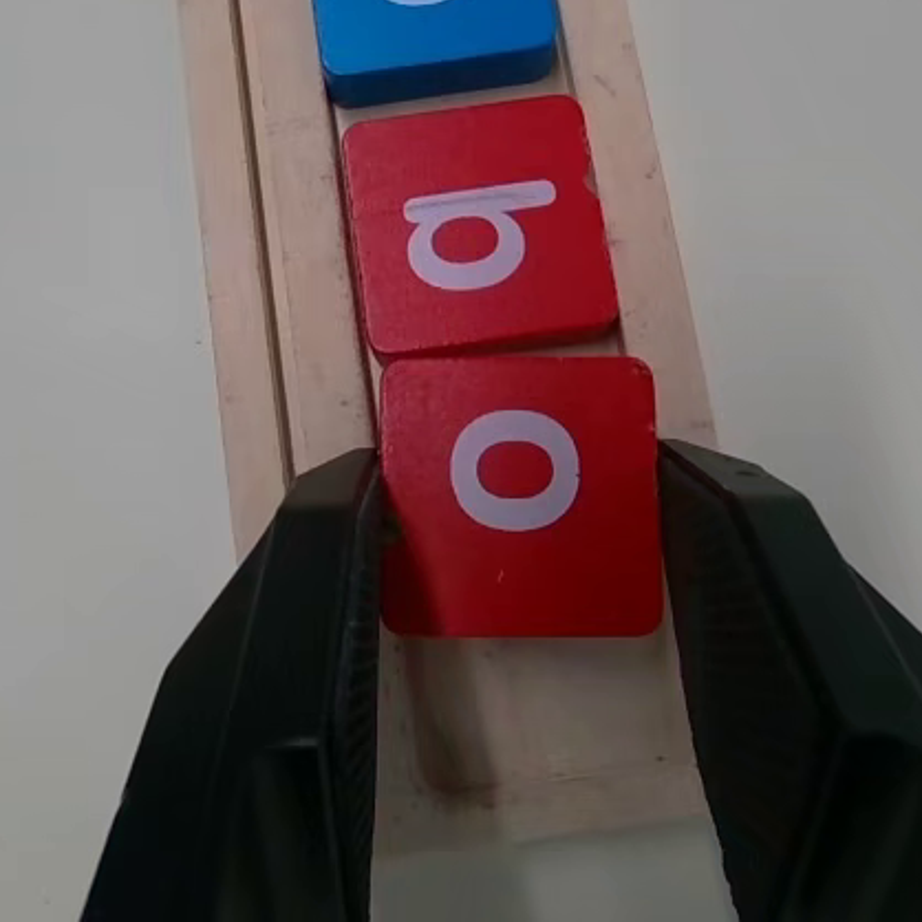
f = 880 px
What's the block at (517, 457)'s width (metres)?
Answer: 0.029 metres
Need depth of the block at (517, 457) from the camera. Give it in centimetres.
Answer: 9.4 centimetres
